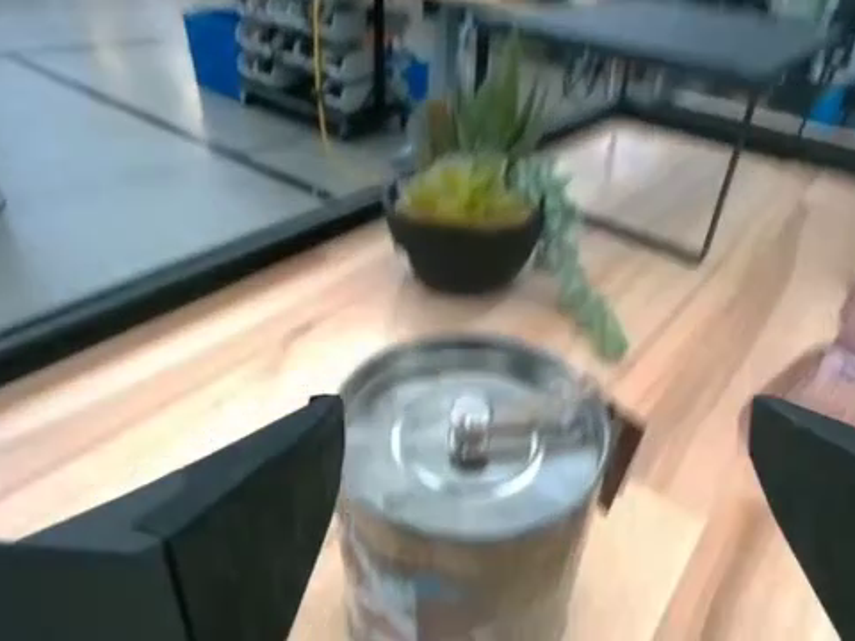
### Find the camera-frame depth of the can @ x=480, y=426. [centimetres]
16.0

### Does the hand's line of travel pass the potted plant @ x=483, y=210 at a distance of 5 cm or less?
Yes

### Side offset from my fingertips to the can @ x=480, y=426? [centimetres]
1.6 left

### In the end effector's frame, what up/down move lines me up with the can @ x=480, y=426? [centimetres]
2.5 down

